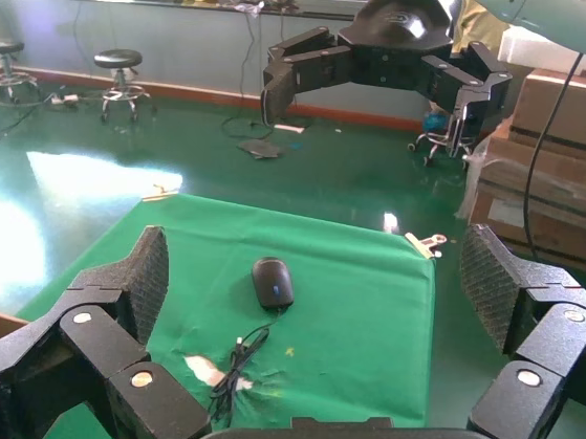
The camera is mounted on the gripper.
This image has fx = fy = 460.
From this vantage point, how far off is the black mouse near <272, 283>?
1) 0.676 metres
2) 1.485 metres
1)
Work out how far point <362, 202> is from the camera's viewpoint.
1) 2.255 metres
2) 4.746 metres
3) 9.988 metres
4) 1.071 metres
1)
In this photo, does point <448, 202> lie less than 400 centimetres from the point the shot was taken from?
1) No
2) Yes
2)
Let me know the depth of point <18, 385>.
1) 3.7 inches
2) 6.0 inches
1)
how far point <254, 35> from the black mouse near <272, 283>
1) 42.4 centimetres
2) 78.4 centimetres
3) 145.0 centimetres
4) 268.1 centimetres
4)
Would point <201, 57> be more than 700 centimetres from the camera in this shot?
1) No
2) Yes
1)
